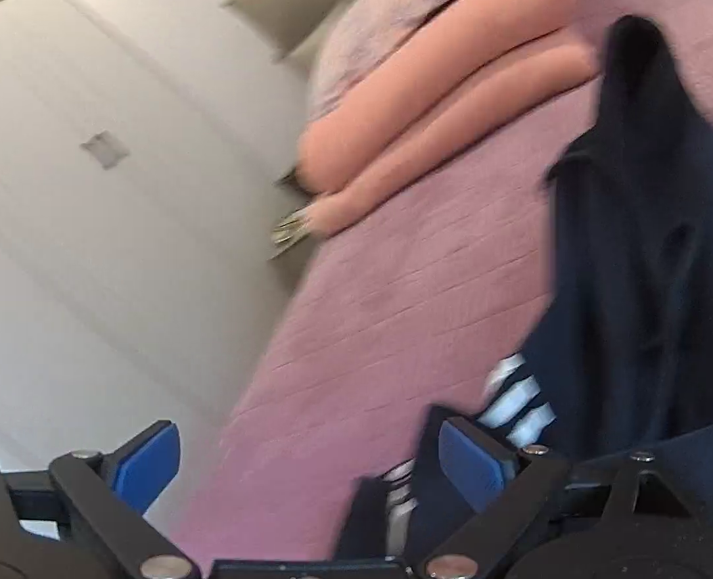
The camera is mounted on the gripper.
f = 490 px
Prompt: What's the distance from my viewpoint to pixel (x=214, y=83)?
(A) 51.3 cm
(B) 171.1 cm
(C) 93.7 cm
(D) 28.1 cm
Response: (B) 171.1 cm

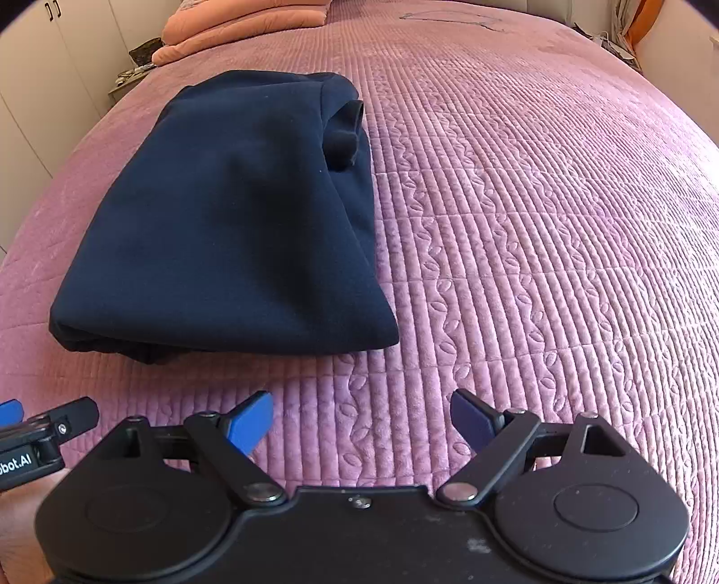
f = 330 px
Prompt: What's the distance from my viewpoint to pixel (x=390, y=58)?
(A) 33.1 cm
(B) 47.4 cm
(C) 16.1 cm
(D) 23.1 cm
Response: (B) 47.4 cm

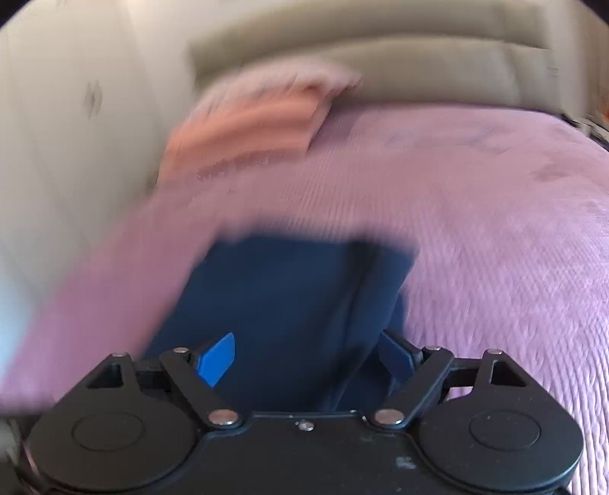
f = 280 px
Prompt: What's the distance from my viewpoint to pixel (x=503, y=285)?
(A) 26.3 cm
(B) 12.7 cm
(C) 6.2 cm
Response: (A) 26.3 cm

